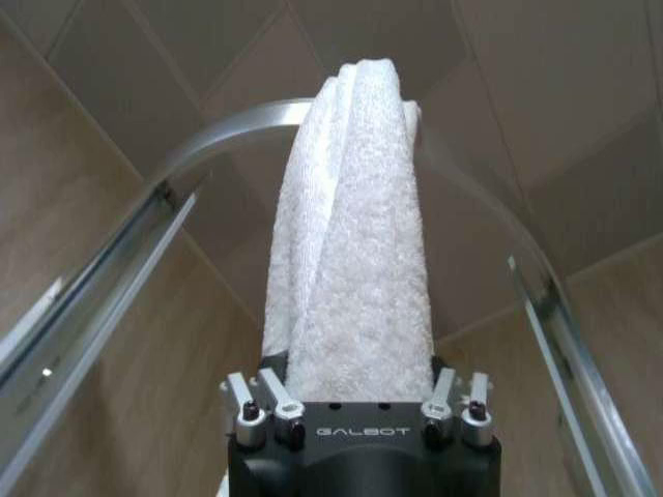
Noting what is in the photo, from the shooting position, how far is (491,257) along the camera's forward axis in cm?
94.6

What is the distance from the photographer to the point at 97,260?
416mm

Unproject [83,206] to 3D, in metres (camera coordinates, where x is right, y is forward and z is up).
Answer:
(-0.618, 0.820, 0.087)

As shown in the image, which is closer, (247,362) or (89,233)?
(89,233)

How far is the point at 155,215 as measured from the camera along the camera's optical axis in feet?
1.66

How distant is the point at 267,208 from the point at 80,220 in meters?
0.45

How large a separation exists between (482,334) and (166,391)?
2.990 ft

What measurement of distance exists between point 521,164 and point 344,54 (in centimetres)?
46.7

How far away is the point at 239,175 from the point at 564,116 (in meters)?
0.79

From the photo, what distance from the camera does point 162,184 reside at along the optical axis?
0.55 meters

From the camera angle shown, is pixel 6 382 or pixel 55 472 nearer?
pixel 6 382

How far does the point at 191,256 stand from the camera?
1040mm

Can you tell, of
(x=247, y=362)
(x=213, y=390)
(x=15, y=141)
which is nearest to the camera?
(x=15, y=141)

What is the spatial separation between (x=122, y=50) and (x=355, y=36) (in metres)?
0.56

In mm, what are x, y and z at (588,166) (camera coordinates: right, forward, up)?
(599, 791, 155)

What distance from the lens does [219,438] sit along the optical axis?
3.029ft

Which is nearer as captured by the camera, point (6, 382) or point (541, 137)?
point (6, 382)

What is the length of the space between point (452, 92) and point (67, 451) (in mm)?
972

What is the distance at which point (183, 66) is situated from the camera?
0.80m

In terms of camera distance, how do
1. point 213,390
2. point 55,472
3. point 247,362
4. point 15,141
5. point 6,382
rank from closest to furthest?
point 6,382
point 55,472
point 15,141
point 213,390
point 247,362

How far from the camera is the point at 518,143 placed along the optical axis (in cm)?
79.0

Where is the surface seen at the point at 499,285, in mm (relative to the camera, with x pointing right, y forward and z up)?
(483, 987, -69)

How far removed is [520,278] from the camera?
52.5cm
